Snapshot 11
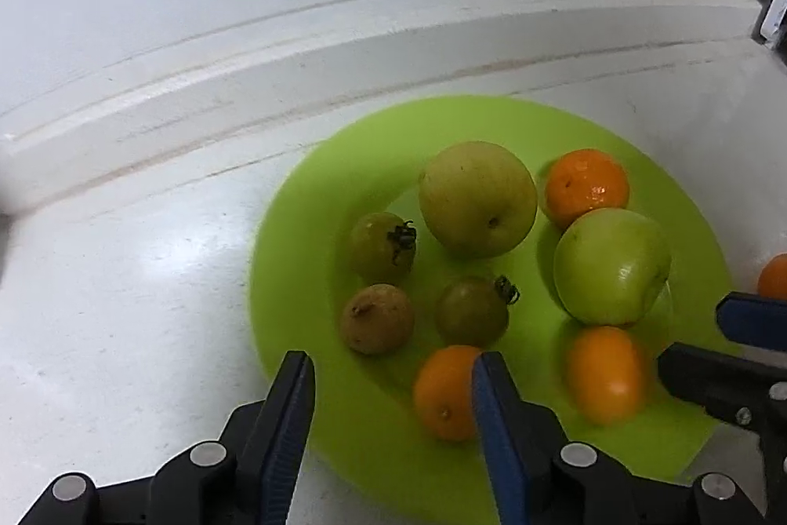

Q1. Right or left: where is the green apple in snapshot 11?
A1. right

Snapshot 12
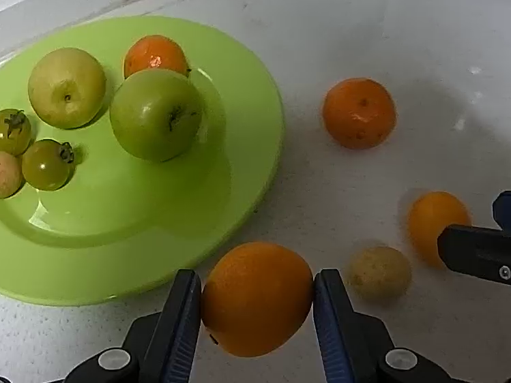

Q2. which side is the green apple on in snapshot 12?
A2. left

